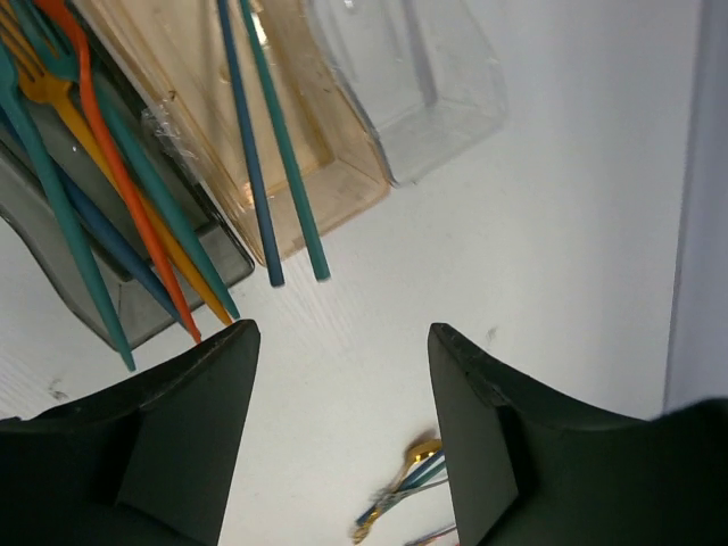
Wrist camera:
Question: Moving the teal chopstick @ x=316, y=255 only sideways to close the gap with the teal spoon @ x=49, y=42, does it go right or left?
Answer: Left

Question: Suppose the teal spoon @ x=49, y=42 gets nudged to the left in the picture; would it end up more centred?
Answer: No

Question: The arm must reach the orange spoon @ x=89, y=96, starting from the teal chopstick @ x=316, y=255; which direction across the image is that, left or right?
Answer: Left

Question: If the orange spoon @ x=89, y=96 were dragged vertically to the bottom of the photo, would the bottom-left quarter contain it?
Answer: Yes

